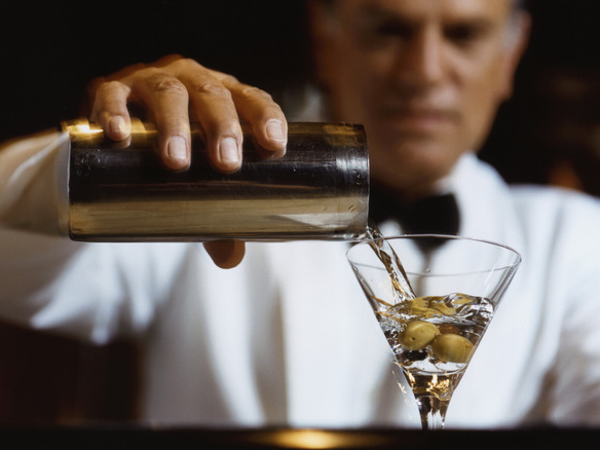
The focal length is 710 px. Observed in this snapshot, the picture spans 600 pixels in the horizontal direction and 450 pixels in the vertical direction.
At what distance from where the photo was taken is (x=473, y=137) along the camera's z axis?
1.55 m

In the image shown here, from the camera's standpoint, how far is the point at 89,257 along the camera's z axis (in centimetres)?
136

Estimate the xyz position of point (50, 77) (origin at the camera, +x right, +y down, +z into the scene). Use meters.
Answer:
(-0.56, -0.33, 1.61)

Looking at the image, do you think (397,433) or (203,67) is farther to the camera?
(203,67)

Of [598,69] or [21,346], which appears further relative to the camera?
[598,69]

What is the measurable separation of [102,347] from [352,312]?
59 cm

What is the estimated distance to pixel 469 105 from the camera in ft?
4.54

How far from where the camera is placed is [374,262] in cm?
69

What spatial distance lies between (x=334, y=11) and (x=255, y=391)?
0.83 m

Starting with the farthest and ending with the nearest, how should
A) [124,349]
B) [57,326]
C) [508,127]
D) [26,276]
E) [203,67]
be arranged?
[508,127] → [124,349] → [57,326] → [26,276] → [203,67]

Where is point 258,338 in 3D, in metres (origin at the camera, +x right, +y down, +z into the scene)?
(-0.09, 0.25, 1.55)

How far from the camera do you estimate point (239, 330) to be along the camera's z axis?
154 centimetres

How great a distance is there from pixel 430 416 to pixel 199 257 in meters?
0.97

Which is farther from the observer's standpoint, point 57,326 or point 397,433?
point 57,326

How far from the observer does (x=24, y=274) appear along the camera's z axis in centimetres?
118

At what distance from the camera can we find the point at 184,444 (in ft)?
1.41

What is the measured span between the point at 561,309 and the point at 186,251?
0.85 m

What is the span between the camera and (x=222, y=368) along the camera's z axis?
1498mm

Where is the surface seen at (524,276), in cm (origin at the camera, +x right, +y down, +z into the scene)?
(50, 12, 159)

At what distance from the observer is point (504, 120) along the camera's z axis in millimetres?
2503

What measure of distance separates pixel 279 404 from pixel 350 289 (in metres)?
0.29

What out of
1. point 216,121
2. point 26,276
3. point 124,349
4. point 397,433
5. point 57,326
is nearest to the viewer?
point 397,433

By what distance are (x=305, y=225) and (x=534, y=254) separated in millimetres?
1167
